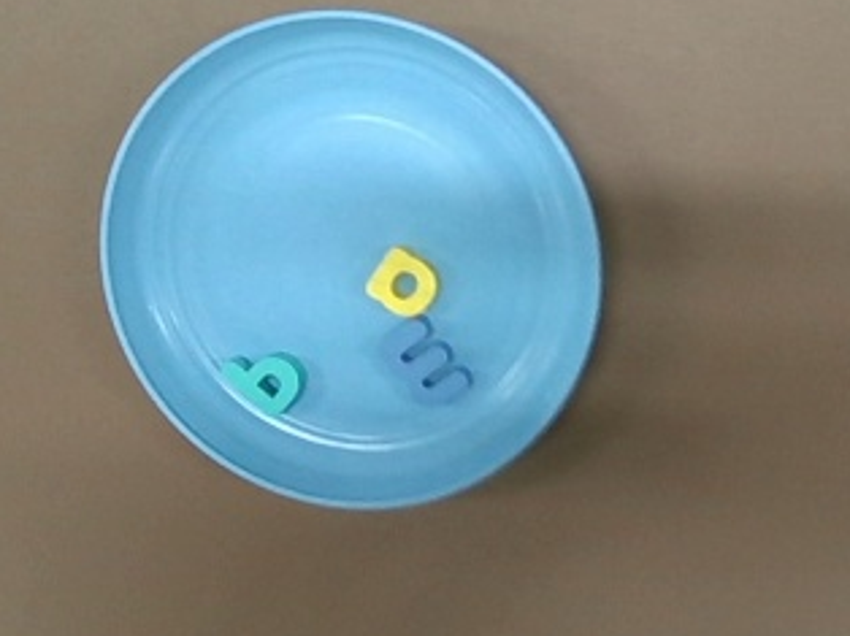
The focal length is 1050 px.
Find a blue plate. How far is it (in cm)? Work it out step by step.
Location: (328, 139)
Endpoints: (104, 259), (599, 259)
Apparent span = 599 - 104 = 495 px
Real span ≈ 19.6 cm
Distance = focal length × real span / apparent span = 1050 × 19.6 / 495 = 41.6 cm
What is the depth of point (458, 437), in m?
0.430
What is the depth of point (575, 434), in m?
0.441
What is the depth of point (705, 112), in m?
0.402
